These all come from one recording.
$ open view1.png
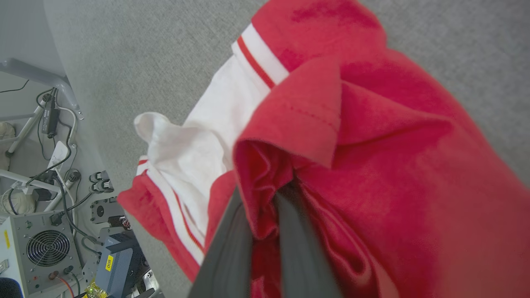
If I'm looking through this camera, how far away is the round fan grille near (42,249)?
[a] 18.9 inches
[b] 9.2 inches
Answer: [a] 18.9 inches
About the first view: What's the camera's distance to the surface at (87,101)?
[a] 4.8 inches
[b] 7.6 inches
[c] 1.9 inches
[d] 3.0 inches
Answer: [b] 7.6 inches
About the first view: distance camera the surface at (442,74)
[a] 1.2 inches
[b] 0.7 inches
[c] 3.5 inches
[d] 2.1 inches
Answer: [c] 3.5 inches
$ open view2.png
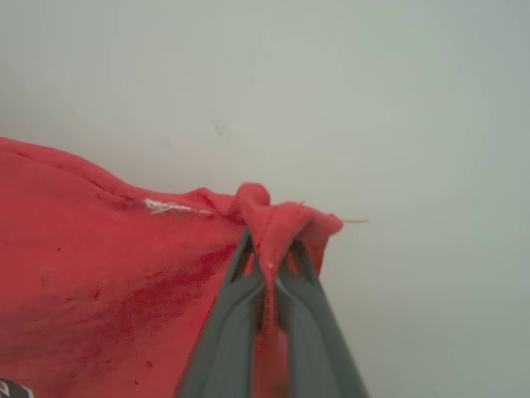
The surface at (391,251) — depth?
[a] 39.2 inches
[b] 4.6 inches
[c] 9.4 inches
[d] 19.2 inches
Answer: [c] 9.4 inches
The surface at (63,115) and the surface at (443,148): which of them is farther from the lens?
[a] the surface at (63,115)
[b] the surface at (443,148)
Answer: [a] the surface at (63,115)
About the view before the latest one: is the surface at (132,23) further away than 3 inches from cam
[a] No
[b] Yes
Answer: [b] Yes
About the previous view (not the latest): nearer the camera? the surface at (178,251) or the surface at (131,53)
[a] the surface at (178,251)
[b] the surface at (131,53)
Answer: [a] the surface at (178,251)
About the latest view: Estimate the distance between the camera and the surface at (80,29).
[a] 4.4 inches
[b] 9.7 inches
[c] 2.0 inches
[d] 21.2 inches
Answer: [b] 9.7 inches
